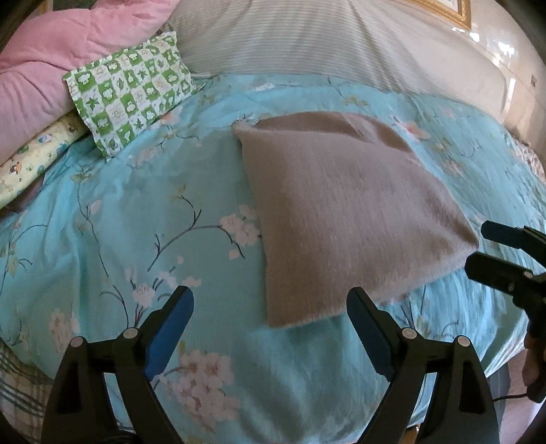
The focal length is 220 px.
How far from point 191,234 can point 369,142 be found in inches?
9.41

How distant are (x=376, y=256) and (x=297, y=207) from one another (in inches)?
2.94

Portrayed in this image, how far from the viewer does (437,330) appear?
0.144 m

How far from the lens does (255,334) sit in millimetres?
156

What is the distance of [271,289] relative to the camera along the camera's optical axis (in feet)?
0.521

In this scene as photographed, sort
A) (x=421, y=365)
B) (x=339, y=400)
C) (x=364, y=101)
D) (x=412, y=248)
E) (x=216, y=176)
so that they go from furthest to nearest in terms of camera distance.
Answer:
(x=364, y=101) → (x=216, y=176) → (x=412, y=248) → (x=339, y=400) → (x=421, y=365)

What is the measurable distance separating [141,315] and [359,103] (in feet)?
1.863

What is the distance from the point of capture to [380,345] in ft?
0.220

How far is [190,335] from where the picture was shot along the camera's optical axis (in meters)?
0.153

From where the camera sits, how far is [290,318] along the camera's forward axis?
0.139m

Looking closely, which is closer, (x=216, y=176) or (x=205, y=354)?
(x=205, y=354)

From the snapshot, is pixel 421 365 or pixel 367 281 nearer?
pixel 421 365

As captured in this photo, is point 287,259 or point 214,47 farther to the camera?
point 214,47

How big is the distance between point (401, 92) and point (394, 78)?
5.4 centimetres

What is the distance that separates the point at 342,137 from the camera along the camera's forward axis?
0.780 ft

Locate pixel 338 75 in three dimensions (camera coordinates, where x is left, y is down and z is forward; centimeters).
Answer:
(-19.8, -44.6, 52.3)

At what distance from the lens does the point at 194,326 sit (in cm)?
15.9

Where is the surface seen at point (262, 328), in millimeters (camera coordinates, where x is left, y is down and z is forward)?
(9, 86, 159)

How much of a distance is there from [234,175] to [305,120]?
137 mm

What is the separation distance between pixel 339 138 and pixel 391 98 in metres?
0.450

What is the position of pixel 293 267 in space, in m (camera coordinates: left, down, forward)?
(-0.015, 0.033, 0.155)

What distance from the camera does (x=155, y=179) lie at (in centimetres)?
28.2

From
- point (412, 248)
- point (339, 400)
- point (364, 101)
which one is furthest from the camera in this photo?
point (364, 101)
